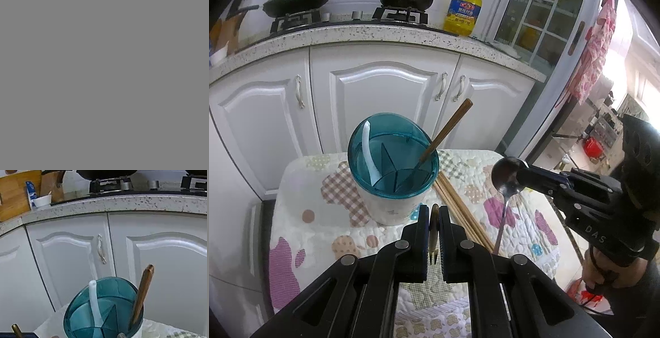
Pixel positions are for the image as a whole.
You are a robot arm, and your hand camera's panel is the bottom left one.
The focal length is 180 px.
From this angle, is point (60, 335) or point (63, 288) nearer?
point (60, 335)

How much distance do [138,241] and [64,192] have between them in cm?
81.6

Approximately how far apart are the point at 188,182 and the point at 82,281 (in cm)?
61.1

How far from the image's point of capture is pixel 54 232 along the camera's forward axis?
0.738 meters

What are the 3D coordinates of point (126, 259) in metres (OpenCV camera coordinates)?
(0.076, 0.017, 0.612)

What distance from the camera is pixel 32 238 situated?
0.833 metres

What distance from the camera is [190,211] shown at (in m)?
0.420

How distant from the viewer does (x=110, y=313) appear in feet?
0.978

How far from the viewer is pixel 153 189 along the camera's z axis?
57.1 centimetres

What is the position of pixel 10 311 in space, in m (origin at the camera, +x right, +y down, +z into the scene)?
(-0.445, 0.235, 0.761)

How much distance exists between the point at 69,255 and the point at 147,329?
0.480 m

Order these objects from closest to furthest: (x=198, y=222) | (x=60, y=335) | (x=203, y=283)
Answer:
(x=60, y=335)
(x=198, y=222)
(x=203, y=283)

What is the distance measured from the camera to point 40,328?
0.424 m

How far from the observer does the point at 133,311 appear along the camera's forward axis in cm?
22.0

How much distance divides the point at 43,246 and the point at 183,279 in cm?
60.6

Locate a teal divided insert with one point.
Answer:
[103,308]

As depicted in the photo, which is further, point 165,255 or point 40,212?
point 40,212

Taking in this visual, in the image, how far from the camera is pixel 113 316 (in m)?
0.293
